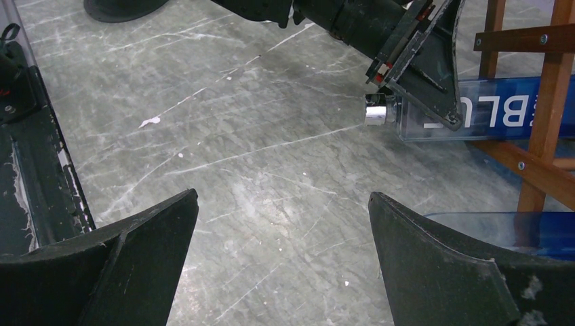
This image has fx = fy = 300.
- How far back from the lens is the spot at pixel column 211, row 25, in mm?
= 519
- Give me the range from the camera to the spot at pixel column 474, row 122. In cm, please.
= 28.3
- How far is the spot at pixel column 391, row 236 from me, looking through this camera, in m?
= 0.114
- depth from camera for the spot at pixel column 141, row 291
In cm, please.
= 9.6
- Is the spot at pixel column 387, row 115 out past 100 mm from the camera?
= Yep.
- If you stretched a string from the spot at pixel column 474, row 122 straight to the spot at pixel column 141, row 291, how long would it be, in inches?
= 12.0
